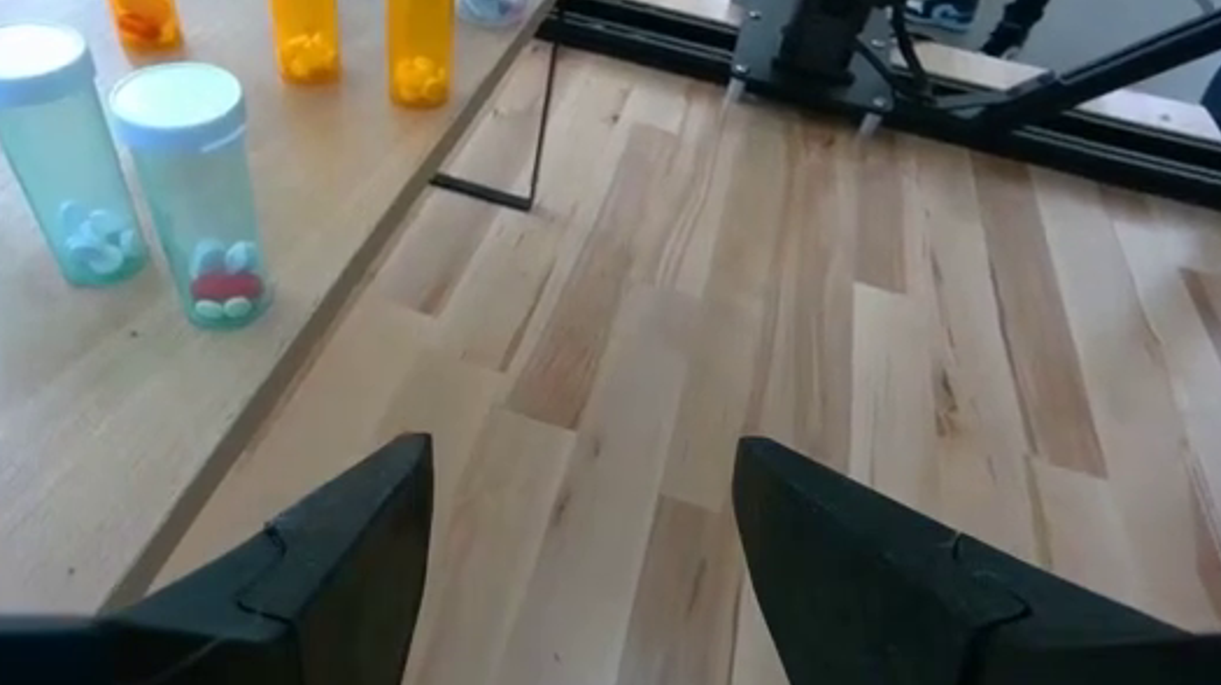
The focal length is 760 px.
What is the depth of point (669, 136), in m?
0.552
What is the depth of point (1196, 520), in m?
0.368
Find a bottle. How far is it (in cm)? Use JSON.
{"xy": [24, 64], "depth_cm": 15.9}
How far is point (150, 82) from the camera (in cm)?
15.9
